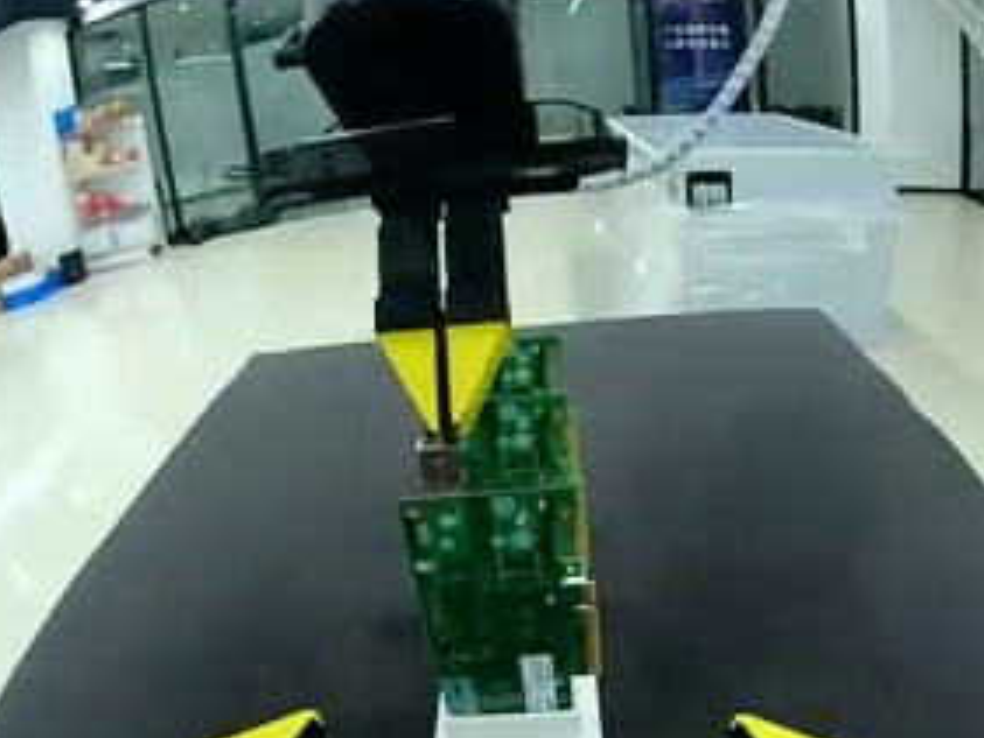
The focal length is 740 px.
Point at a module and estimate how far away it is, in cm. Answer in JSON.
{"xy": [495, 543], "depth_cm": 26.8}
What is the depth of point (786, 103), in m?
4.853
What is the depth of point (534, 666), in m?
0.299
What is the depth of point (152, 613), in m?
0.438
